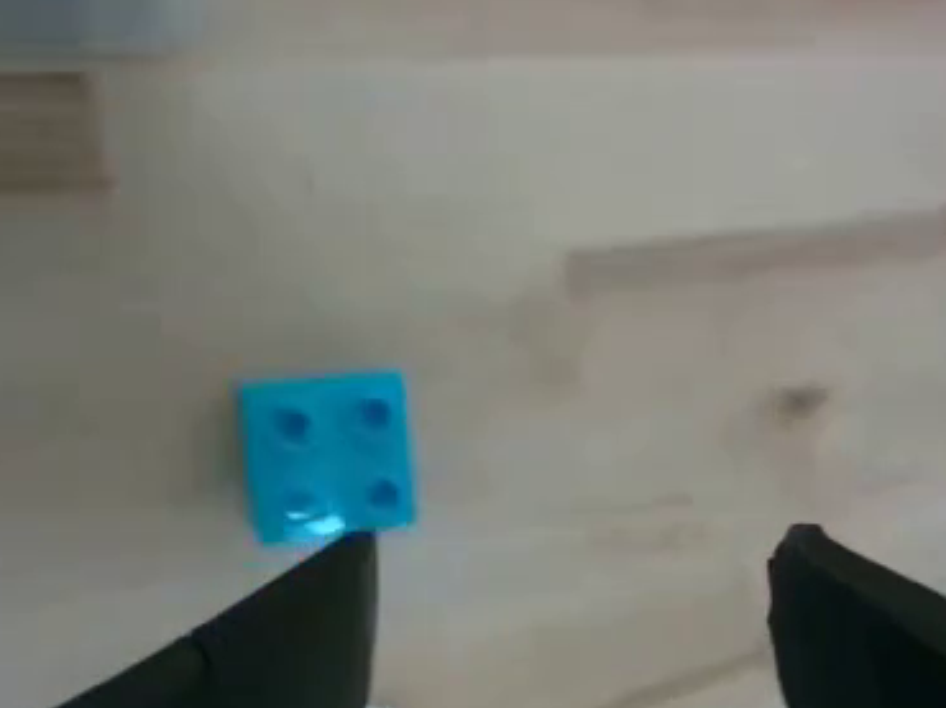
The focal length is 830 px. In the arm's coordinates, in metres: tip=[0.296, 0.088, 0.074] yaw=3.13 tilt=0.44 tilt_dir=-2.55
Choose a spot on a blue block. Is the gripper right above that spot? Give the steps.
Blue block: pixel (325, 423)
Where the gripper would land: (406, 465)
Gap right in the picture ≈ -0.022 m
Gap up in the picture ≈ 0.013 m
Picture right, in the arm's axes = (cos(yaw), sin(yaw)) = (cos(3.13), sin(3.13)) = (-1.000, 0.012)
Picture up, in the arm's axes = (-sin(yaw), cos(yaw)) = (-0.012, -1.000)
Move = gap right × picture right + gap up × picture up = -0.022 × (-1.000, 0.012) + 0.013 × (-0.012, -1.000) = (0.022, -0.013) m
New position = tip + move = (0.296, 0.088) + (0.022, -0.013) = (0.318, 0.075) m
Length of the move = √(0.022² + (-0.013)²) = 0.026 m
Lined up (within 0.02 m)? 0.026 ≥ 0.02, so no
